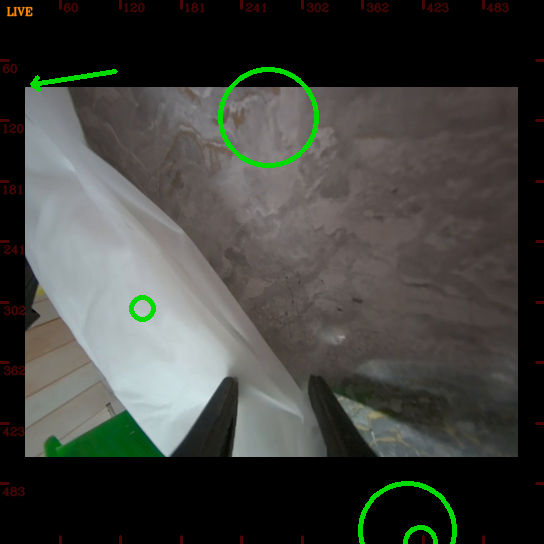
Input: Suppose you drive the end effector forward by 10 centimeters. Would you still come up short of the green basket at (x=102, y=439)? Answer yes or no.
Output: no
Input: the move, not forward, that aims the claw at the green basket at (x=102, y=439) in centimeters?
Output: left: 22.4 centimeters, down: 20.9 centimeters
